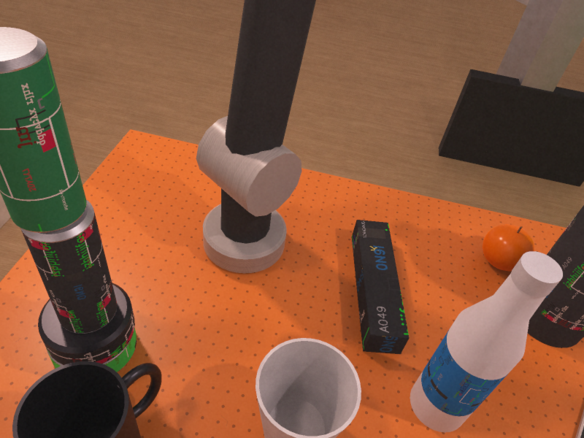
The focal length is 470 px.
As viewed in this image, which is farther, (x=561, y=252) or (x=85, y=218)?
(x=561, y=252)

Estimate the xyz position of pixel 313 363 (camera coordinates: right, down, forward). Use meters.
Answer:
(0.021, 0.139, 0.452)

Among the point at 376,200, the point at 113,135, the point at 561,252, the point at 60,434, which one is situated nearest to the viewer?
the point at 60,434

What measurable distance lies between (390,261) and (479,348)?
21.5 cm

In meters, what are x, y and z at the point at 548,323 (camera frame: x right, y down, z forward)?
(0.303, 0.123, 0.556)

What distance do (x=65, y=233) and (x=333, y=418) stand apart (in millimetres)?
292

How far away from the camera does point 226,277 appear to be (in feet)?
1.947

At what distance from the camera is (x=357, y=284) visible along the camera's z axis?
0.602m

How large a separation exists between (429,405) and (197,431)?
22.9cm

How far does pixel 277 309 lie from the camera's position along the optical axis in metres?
0.568

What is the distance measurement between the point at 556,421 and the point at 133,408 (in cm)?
43.9

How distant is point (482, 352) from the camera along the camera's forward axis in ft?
1.271

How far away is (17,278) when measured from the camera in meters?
0.557

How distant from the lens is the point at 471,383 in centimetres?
41.3

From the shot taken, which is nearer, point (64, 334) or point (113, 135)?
point (64, 334)

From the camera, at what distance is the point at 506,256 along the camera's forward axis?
62.0 cm

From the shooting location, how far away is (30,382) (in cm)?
47.2

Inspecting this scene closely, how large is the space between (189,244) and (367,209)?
27.1cm

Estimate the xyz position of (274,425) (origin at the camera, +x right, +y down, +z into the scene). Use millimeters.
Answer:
(-14, 165, 377)

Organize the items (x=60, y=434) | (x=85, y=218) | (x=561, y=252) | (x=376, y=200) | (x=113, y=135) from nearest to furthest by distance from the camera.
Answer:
1. (x=85, y=218)
2. (x=60, y=434)
3. (x=561, y=252)
4. (x=376, y=200)
5. (x=113, y=135)

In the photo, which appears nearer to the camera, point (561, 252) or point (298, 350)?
point (298, 350)

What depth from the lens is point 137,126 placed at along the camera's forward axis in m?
2.036

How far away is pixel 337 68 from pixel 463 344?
95.88 inches
